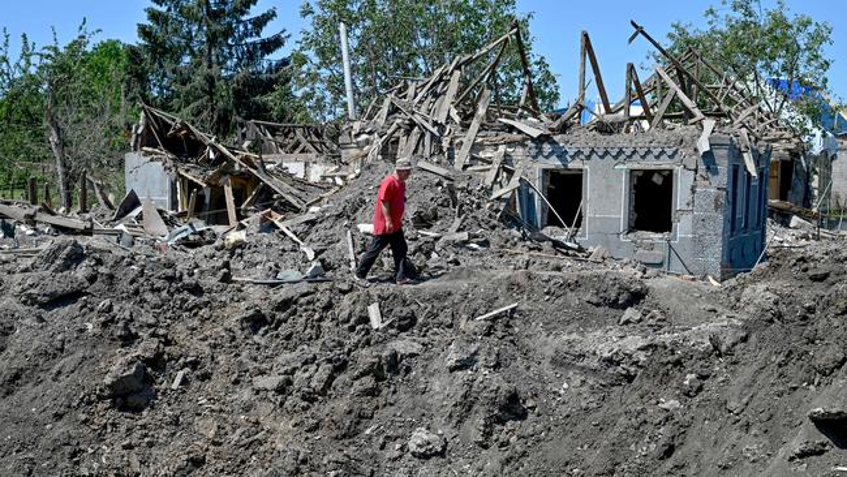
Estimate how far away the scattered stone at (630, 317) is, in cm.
968.8
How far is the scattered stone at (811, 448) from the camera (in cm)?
642.6
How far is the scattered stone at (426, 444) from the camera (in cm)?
841.4
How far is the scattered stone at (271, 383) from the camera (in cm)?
922.7
